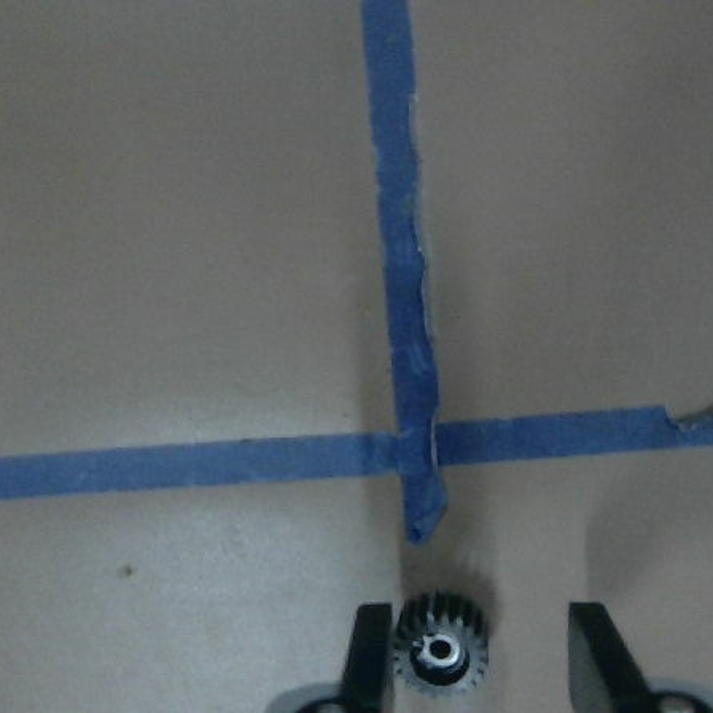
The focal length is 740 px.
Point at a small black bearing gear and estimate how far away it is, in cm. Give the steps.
Position in the image: (441, 637)
Opposite edges: (440, 592), (440, 694)
Apparent span = 694 - 592 = 102 px
Physical span: about 2.2 cm
Distance from the camera = focal length * physical span / apparent span = 740 * 2.2 / 102 = 16.0 cm
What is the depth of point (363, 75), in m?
0.153
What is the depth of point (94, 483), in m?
0.170
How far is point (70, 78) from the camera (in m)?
0.154
